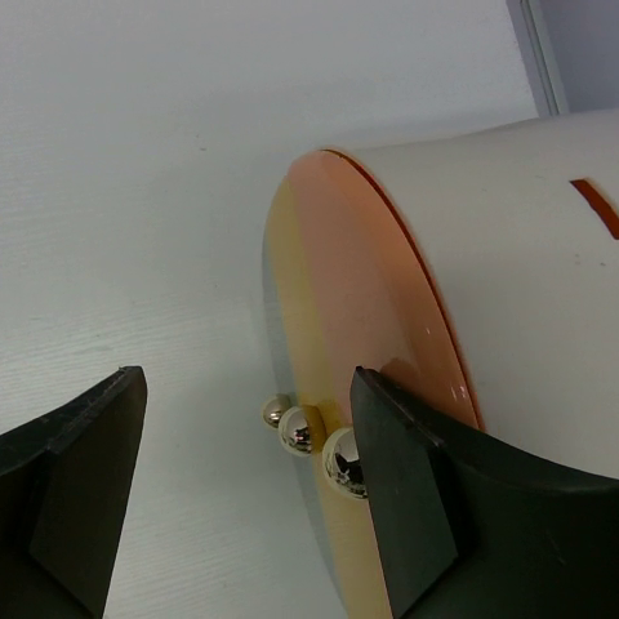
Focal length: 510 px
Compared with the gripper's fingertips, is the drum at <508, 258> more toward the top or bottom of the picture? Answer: Top
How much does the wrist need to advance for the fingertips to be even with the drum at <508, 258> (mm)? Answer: 11 mm
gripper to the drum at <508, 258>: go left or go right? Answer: Right
